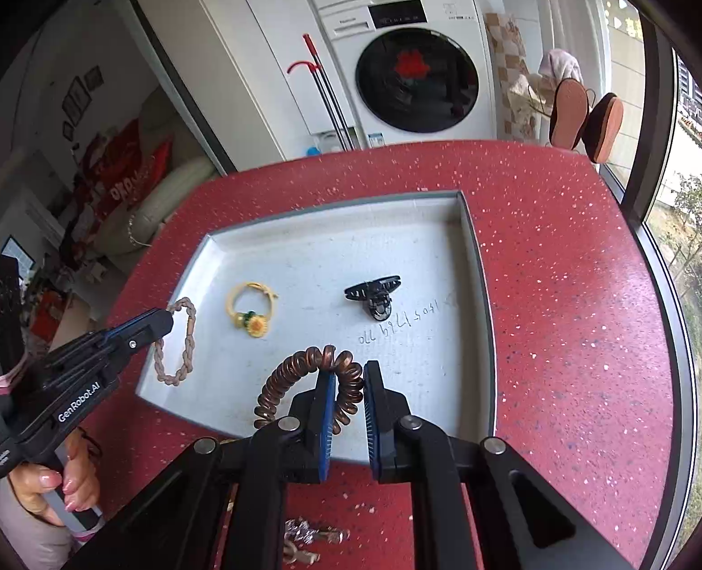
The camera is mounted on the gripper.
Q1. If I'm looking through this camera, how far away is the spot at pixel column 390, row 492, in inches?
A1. 5.2 inches.

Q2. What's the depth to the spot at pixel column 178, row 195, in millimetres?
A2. 957 millimetres.

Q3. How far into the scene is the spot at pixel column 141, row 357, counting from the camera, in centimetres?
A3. 27.2 centimetres.

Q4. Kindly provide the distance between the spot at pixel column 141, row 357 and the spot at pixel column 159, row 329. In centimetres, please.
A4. 19.0 centimetres.

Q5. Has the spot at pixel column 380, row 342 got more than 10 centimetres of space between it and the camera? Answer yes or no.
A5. Yes.

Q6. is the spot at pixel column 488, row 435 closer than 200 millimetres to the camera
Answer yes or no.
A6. Yes.

